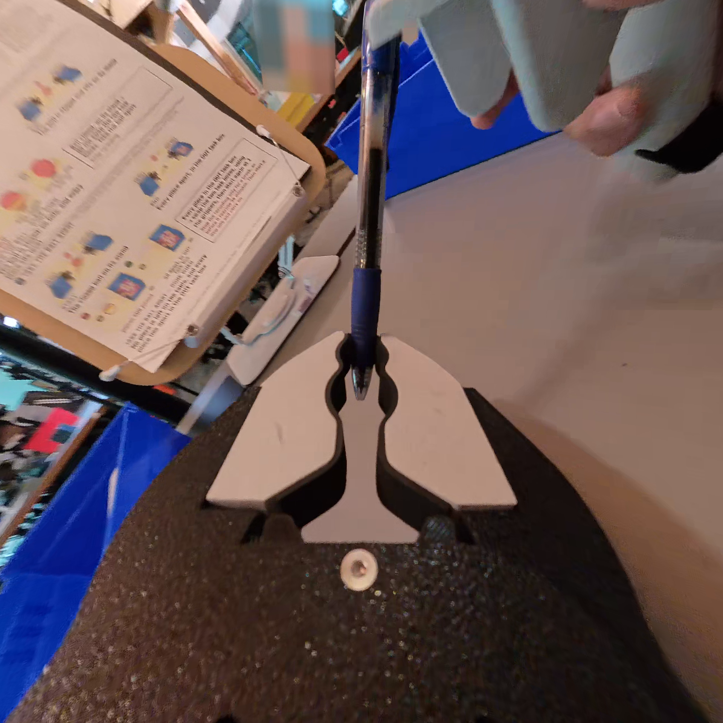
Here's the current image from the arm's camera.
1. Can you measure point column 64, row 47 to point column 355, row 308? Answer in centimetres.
47.7
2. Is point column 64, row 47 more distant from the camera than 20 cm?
Yes.
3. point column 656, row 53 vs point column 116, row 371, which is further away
point column 116, row 371
